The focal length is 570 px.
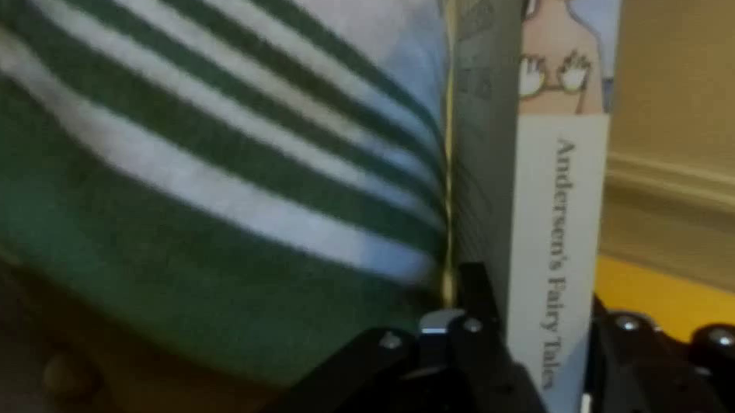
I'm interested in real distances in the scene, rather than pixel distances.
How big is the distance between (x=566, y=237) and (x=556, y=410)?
0.138 feet

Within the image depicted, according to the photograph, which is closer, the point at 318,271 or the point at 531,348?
the point at 531,348

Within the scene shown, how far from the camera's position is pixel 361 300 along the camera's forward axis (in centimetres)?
17.5

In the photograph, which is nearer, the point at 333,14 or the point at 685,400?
the point at 685,400

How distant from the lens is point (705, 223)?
1.26 meters

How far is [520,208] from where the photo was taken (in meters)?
0.11

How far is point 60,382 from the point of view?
233mm

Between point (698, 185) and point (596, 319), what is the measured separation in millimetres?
1300

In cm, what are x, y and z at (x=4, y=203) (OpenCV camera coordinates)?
(-10.0, -0.1, 16.8)

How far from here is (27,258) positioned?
171 mm

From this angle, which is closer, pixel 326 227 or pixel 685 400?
pixel 685 400

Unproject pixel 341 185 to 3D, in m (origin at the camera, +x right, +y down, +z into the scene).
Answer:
(-0.007, -0.006, 0.167)

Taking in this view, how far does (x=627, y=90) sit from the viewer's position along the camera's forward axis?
1.22m

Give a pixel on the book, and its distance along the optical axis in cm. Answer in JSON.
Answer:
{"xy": [557, 240], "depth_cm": 11.2}

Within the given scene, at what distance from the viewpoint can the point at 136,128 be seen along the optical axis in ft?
0.50

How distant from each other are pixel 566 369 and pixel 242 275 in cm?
9.4

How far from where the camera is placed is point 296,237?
0.17 metres

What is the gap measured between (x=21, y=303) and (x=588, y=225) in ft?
0.74
